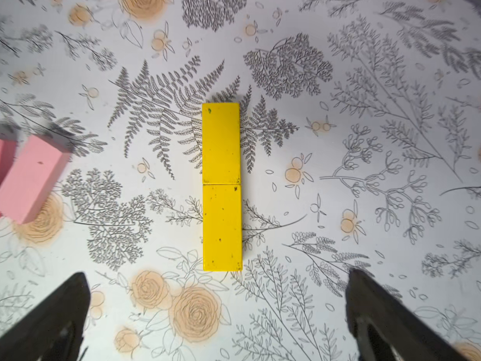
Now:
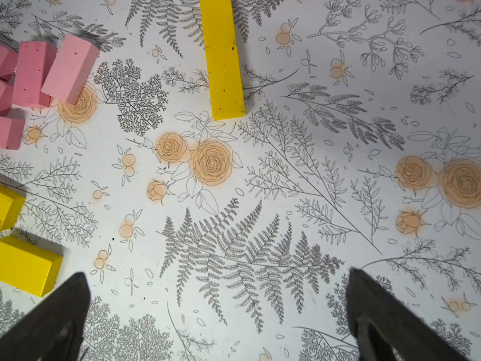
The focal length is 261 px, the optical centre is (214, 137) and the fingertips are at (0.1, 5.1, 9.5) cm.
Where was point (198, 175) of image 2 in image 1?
[178, 328]
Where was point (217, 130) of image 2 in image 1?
[206, 275]
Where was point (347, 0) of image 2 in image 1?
[368, 141]
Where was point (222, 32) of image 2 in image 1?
[225, 166]
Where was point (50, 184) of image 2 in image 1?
out of view
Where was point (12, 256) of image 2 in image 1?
out of view
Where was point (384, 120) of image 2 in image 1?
[392, 289]
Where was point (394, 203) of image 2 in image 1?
out of view
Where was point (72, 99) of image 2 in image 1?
[30, 218]
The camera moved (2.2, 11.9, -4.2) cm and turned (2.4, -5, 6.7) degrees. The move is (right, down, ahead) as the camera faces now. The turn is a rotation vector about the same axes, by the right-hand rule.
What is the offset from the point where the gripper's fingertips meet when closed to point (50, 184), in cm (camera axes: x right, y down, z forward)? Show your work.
In image 1: out of view, so can't triangulate
Depth by eye ≈ 26.0 cm
Right of the camera ≈ -16.5 cm
Down from the camera ≈ 4.4 cm
From the fingertips = (right, down, depth) - fingertips = (-16.5, 4.4, 26.0) - (0.1, 5.1, 9.5) = (-16.6, -0.7, 16.5) cm
Between the fingers? no
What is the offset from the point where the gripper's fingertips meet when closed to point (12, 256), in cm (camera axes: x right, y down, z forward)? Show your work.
In image 1: out of view, so can't triangulate
Depth by eye ≈ 24.0 cm
Right of the camera ≈ -18.8 cm
Down from the camera ≈ 10.3 cm
From the fingertips = (right, down, depth) - fingertips = (-18.8, 10.3, 24.0) - (0.1, 5.1, 9.5) = (-18.9, 5.2, 14.5) cm
Between the fingers? no
